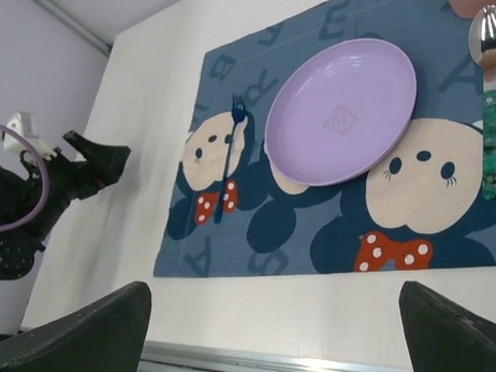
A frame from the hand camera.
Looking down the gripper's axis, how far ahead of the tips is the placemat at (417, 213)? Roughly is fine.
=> 8 inches.
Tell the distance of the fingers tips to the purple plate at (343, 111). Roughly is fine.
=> It's 16 inches.
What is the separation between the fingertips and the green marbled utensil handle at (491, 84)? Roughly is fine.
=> My estimate: 15 inches.
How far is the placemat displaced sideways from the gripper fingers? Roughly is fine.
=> That's 5 inches to the right.
